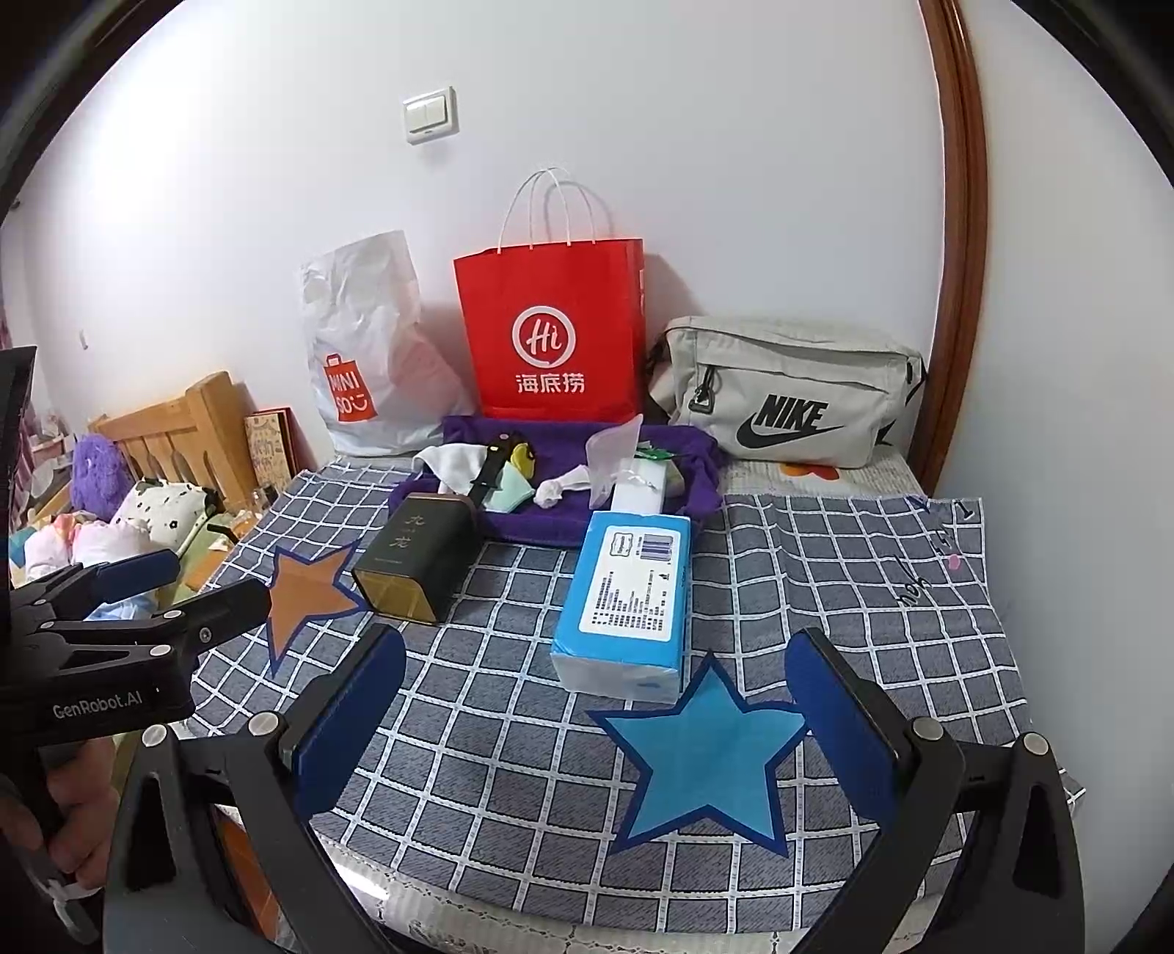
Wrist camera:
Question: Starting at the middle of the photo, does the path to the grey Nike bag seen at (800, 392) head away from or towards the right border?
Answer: Towards.

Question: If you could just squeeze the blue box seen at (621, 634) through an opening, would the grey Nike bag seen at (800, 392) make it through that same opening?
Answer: No.

